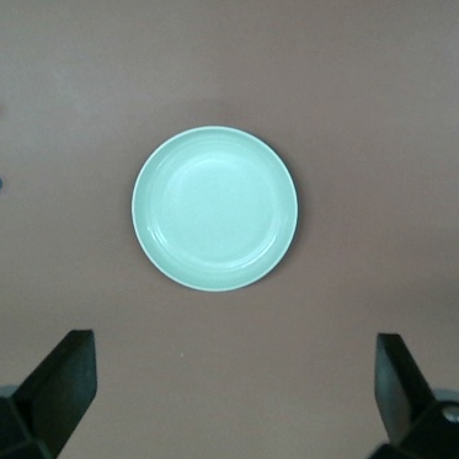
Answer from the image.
In the gripper's forward direction, the gap from the tips to the green plate @ (214, 202) measures 427 millimeters.
The lateral shift required before the jaws line up with the green plate @ (214, 202) is 55 millimeters to the left.
